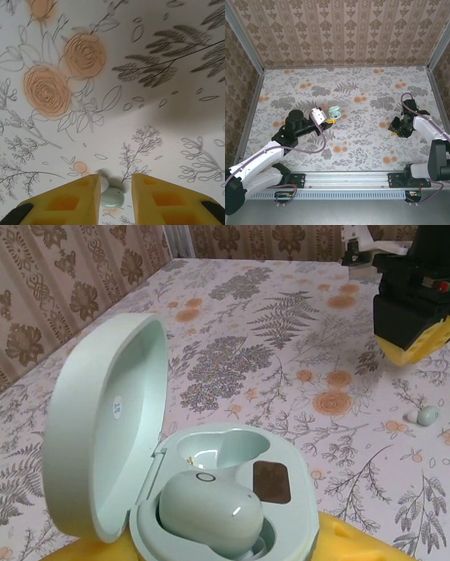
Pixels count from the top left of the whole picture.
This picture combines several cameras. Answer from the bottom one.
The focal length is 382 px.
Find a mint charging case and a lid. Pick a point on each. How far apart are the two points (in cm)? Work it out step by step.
Mint charging case: at (291, 529), depth ≈ 7.3 cm
Lid: at (106, 439), depth ≈ 8.4 cm
Difference in the image plane ≈ 4.2 cm
Depth difference = 8.4 − 7.3 = 1.1 cm
Straight-line distance = √(difference in the image plane² + depth difference²) = √(4.2² + 1.1²) = 4.3 cm
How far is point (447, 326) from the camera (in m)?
0.338
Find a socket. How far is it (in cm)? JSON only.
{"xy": [218, 449], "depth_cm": 11.0}
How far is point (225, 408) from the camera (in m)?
0.435
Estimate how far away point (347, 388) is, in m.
0.418
